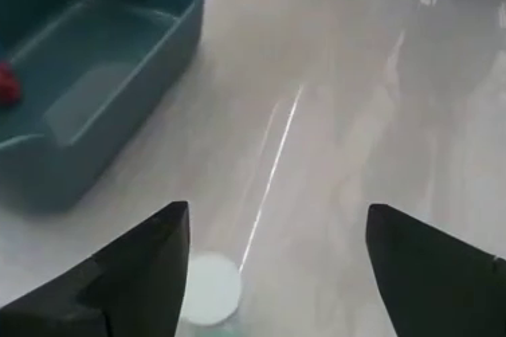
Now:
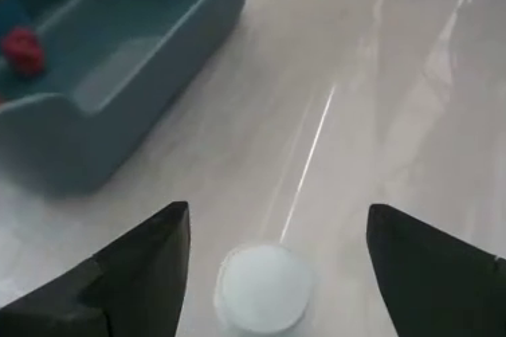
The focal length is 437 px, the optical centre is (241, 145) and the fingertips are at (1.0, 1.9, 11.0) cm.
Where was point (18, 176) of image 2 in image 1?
[0, 199]
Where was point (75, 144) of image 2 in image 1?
[53, 172]
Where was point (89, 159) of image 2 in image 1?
[64, 183]
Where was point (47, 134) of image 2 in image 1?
[29, 167]
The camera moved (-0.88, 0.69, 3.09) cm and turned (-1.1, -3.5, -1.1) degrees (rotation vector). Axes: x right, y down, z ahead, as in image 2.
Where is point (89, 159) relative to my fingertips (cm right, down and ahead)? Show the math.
In image 1: (64, 183)
Lens distortion: small, but the point shifts too little to triangulate reliably
Depth by eye ≈ 18.6 cm
Right of the camera = (x - centre x) * depth / focal length = (89 - 241) * 18.6 / 437 = -6.5 cm
Down from the camera = (y - centre y) * depth / focal length = (159 - 145) * 18.6 / 437 = 0.6 cm
Offset = (right, down, depth) - fingertips = (-6.5, 0.6, 18.6) - (1.0, 1.9, 11.0) = (-7.5, -1.3, 7.6) cm
If I closed now, would that point be between the fingertips? no
